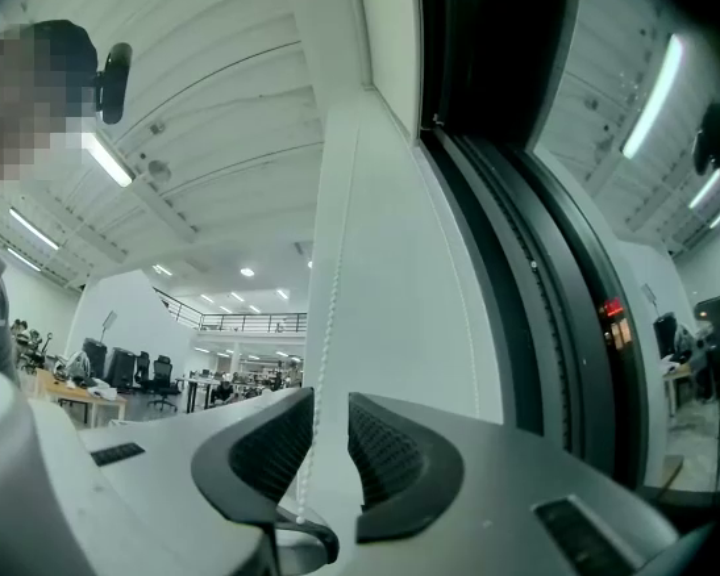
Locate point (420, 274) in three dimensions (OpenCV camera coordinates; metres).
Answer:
(0.083, -0.019, 0.269)

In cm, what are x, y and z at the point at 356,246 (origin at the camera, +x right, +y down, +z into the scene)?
(-0.5, -6.3, 30.0)

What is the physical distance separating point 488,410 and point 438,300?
0.148 metres

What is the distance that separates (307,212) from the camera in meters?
1.856

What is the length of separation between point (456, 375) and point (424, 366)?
0.040m

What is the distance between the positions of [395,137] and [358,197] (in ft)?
0.872

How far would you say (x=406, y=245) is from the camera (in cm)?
29.3

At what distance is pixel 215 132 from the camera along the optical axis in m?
1.001

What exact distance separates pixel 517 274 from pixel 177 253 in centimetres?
292.3

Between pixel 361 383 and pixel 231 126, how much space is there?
173.8 cm

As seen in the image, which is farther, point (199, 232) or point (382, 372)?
point (199, 232)

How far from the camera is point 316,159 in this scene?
138.4 centimetres

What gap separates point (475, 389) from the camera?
0.673ft

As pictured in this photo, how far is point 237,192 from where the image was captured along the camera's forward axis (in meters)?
1.532

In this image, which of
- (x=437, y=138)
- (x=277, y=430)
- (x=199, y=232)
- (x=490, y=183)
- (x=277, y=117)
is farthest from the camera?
(x=199, y=232)

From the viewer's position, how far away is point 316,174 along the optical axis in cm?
150.1

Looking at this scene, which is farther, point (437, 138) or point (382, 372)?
point (437, 138)

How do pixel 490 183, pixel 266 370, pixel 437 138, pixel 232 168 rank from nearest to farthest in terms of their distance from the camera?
pixel 490 183, pixel 437 138, pixel 232 168, pixel 266 370

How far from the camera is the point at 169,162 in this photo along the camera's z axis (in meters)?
1.067

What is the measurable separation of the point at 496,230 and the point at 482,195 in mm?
65

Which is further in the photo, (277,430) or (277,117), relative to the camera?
(277,117)

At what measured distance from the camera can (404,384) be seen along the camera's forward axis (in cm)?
21.1

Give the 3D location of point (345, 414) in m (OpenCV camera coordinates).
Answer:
(-0.013, 0.143, 0.200)
